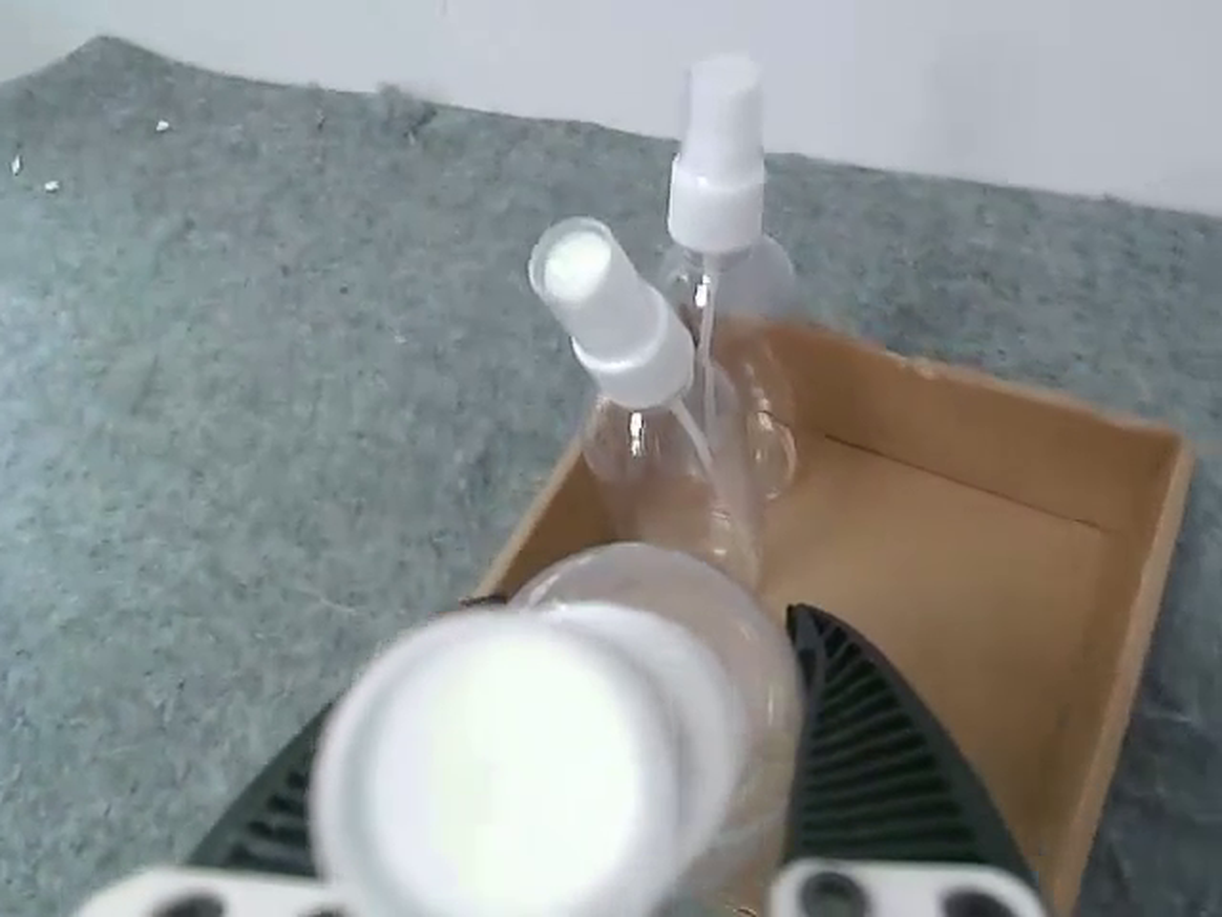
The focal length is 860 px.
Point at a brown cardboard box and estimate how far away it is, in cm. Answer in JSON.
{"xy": [986, 524], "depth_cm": 29.2}
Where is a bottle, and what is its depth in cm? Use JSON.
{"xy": [718, 205], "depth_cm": 22.7}
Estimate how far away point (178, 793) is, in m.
0.293
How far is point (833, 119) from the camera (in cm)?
42.0
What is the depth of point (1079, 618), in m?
0.270
